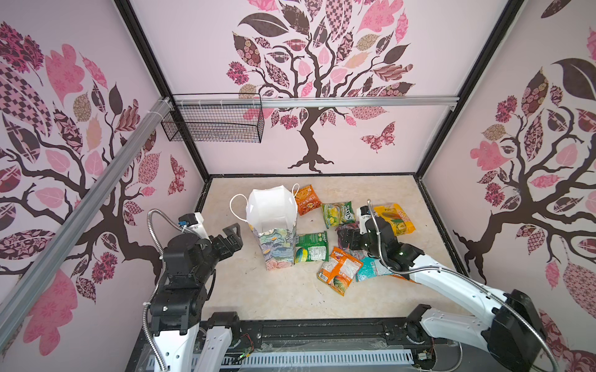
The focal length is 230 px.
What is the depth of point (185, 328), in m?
0.402
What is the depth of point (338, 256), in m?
0.909
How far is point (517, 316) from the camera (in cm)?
40.3
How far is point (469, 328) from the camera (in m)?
0.512
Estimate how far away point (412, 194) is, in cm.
115.8
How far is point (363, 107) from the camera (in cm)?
99.3
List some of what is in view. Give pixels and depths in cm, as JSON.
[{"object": "orange white snack bag", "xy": [338, 271], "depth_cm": 86.0}, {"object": "black wire basket", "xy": [230, 123], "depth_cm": 81.4}, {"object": "white slotted cable duct", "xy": [397, 355], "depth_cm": 72.2}]
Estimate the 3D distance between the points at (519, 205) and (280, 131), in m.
0.940
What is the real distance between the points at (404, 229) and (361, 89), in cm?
62.0
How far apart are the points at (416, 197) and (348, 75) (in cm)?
68.0
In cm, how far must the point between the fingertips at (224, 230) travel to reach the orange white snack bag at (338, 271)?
45.6
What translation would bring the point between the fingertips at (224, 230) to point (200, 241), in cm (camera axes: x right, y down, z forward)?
2.3, -1.0, -20.3
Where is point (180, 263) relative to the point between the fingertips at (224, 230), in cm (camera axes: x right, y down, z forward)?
-0.2, 2.8, -23.1
